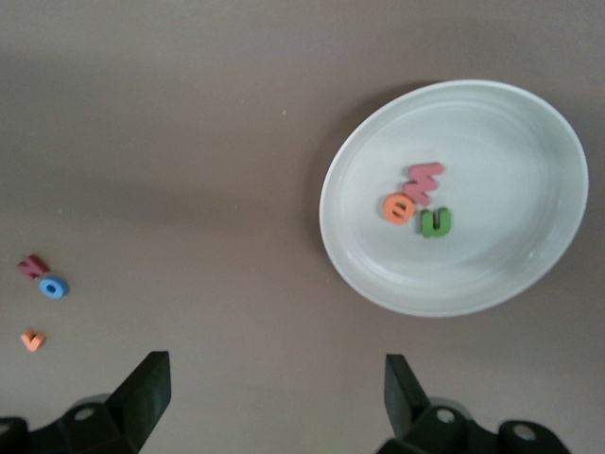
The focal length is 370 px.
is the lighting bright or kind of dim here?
it's kind of dim, with soft shadows on the surface.
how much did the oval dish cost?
can't tell from the photo
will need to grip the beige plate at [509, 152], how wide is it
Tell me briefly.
Around 19.8 centimeters across.
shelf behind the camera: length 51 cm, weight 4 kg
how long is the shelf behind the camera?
the shelf is 51 cm long.
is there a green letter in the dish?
yes, there is
